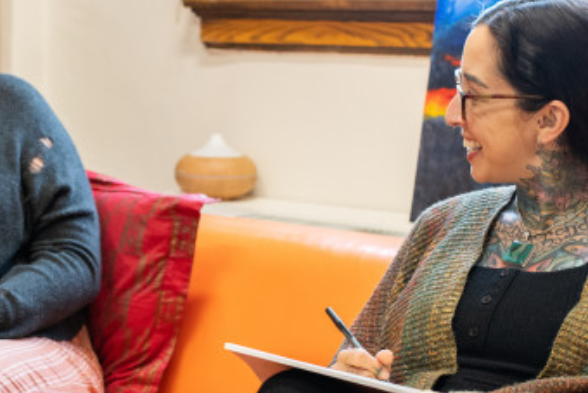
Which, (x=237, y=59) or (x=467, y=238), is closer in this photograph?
(x=467, y=238)

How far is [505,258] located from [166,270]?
61cm

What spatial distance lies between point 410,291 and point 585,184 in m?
0.26

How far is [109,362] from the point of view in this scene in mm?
1941

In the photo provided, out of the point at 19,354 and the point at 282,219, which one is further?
the point at 282,219

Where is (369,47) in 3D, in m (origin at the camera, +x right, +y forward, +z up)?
(0.15, 2.54, 0.31)

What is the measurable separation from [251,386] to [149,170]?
1154mm

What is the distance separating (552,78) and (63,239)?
791mm

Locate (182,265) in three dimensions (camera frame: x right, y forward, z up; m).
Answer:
(-0.18, 1.94, -0.11)

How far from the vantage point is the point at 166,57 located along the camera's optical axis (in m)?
2.88

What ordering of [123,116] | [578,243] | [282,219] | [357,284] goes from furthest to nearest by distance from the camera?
[123,116]
[282,219]
[357,284]
[578,243]

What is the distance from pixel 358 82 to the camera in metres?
2.58

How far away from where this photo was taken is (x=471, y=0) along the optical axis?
90.8 inches

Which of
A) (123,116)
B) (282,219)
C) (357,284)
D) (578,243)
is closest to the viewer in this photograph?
(578,243)

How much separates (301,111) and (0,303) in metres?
1.09

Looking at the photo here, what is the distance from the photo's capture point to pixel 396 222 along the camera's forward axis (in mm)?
2445

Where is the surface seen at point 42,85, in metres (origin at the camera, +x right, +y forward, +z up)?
(-0.65, 3.11, 0.29)

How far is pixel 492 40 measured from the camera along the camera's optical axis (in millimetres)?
1545

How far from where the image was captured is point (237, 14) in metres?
2.73

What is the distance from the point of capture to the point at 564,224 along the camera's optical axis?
5.03 feet

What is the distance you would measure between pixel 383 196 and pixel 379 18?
0.37 metres

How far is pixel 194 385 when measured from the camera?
1921 millimetres

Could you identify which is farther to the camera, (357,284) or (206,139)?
(206,139)
